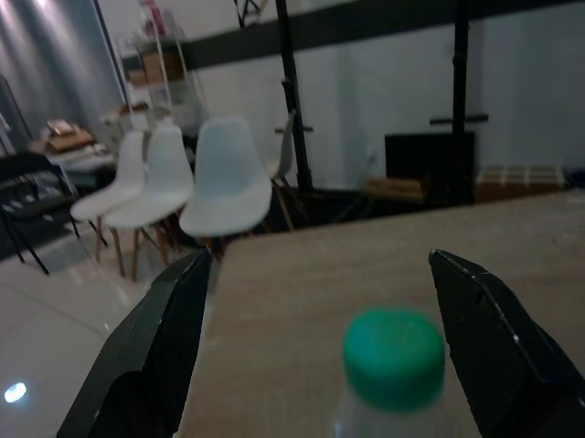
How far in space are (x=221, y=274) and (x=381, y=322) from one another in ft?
1.615

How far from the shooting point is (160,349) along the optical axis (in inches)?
2.76

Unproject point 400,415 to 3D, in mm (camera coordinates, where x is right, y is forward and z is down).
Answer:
(32, 108, 58)

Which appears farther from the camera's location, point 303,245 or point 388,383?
point 303,245

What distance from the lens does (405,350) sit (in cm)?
10.8

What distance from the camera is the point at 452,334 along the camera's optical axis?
95 mm

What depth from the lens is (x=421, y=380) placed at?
104 millimetres

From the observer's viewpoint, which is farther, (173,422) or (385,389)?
(385,389)

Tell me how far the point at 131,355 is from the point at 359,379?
0.230ft

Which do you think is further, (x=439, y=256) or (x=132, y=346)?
(x=439, y=256)

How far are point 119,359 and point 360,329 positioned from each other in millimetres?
77

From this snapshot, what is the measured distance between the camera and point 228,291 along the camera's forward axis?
1.773ft

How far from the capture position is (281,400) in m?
0.358

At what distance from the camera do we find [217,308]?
508 millimetres

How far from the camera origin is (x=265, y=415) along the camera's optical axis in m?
0.345

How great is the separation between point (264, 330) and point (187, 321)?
383mm

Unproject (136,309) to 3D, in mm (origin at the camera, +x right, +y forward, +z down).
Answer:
(-33, 78, 19)

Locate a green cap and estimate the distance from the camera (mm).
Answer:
[393,354], 108 mm
